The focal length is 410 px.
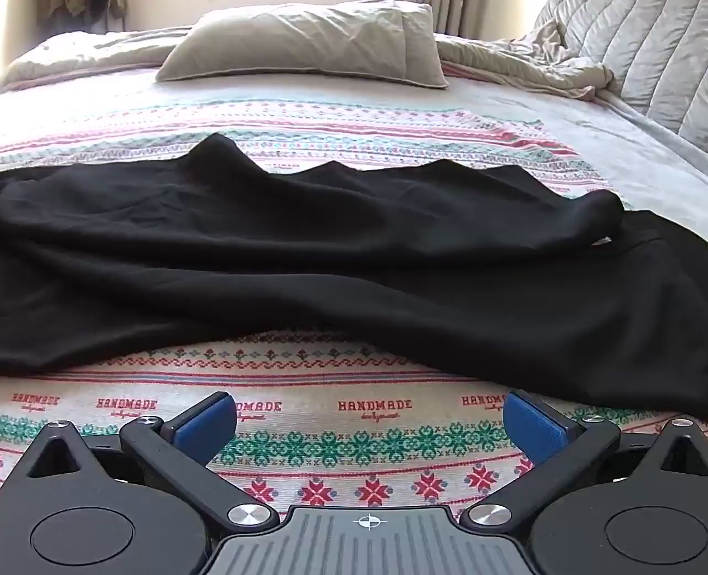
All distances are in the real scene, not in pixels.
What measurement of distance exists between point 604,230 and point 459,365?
24.5cm

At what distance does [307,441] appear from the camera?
0.19m

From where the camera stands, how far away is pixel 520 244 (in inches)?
12.82

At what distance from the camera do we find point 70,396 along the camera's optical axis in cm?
19.0

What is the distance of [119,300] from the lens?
0.25m

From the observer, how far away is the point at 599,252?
13.68 inches

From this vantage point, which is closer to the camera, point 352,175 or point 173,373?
point 173,373

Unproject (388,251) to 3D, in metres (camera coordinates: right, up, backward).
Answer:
(0.025, 0.027, -0.298)

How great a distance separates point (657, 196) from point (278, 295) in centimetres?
63.2

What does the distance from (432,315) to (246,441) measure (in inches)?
5.47

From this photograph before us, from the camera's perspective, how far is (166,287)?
0.25 meters

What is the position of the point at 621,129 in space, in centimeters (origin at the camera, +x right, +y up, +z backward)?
(67.7, 40.9, -81.8)

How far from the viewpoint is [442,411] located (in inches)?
8.42

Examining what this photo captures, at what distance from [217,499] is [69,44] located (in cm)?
164.4

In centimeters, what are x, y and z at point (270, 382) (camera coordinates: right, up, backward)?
(-4.7, -5.2, -21.8)

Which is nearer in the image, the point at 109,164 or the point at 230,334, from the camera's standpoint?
the point at 230,334

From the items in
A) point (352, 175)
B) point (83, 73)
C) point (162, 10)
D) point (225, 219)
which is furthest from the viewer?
point (162, 10)

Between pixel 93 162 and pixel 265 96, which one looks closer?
pixel 93 162

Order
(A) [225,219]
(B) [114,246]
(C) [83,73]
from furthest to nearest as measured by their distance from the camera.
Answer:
(C) [83,73] > (A) [225,219] > (B) [114,246]

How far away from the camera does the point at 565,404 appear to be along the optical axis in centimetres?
22.2

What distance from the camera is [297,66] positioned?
77.5 cm

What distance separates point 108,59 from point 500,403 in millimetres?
1243

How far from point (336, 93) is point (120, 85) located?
52.2 centimetres
